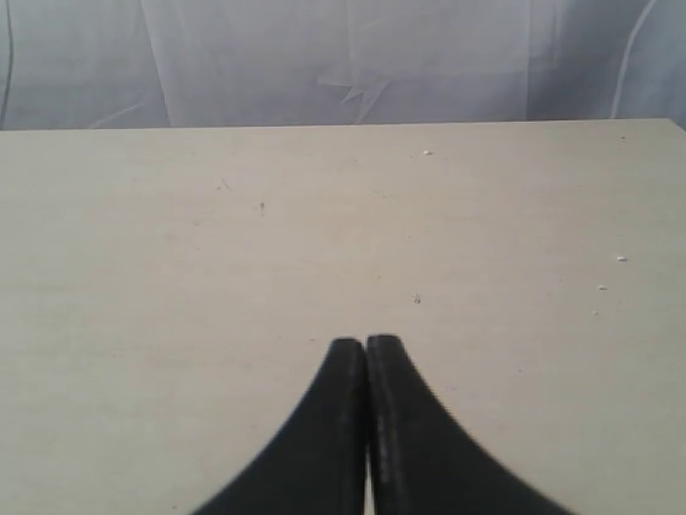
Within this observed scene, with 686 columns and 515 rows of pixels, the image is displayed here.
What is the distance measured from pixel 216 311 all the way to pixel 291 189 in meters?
0.178

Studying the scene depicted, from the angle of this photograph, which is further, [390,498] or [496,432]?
[496,432]

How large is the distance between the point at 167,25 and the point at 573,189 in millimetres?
555

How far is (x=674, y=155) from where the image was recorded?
59.3cm

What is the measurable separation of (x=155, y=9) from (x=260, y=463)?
81.2cm

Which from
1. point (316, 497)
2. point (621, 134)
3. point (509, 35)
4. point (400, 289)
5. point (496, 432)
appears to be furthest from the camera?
point (509, 35)

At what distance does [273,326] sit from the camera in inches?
16.09

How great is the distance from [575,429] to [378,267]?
0.595 feet

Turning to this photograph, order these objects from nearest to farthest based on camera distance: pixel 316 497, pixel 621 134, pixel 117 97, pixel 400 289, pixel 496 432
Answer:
1. pixel 316 497
2. pixel 496 432
3. pixel 400 289
4. pixel 621 134
5. pixel 117 97

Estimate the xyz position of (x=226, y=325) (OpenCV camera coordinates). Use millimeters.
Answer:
(-78, 45, 412)

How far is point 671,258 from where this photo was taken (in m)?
0.452

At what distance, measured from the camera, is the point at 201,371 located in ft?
1.242

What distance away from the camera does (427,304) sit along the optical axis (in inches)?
16.58

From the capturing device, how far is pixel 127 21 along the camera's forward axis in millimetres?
790

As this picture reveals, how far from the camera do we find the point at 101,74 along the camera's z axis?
83.9 cm

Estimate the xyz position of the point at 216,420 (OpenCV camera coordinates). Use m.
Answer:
(-0.070, 0.090, 0.347)

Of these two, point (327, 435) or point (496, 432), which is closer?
point (327, 435)

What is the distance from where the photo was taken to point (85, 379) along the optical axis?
0.377m

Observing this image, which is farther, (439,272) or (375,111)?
(375,111)

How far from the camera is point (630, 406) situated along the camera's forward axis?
1.128 feet

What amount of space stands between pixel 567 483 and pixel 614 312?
0.143 metres

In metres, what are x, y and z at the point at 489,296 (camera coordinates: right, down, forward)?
(0.103, 0.027, 0.424)

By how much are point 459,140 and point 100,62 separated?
0.514 m
